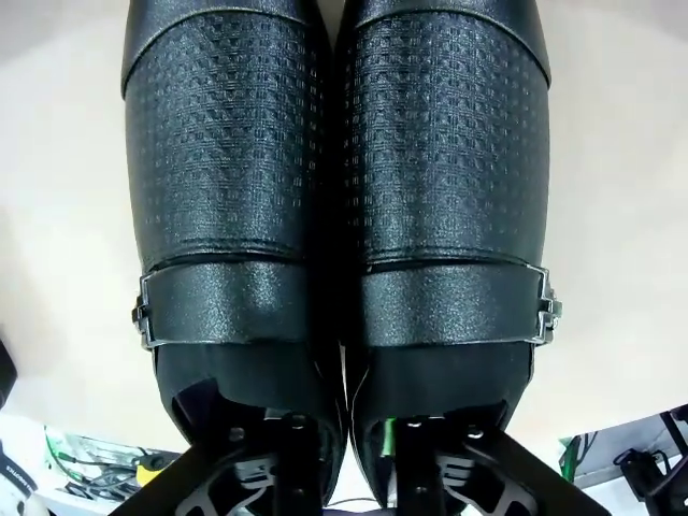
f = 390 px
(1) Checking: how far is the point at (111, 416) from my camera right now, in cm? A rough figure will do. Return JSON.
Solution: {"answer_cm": 26}
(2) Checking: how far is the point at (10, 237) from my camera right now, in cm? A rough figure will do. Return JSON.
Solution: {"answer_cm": 18}
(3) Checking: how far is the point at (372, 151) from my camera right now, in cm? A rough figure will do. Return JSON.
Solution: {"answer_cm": 10}
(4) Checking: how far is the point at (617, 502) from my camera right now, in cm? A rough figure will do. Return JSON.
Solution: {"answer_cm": 158}
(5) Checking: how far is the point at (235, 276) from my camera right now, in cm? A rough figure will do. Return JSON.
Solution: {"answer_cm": 10}
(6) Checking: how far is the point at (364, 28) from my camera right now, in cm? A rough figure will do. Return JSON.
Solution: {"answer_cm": 10}
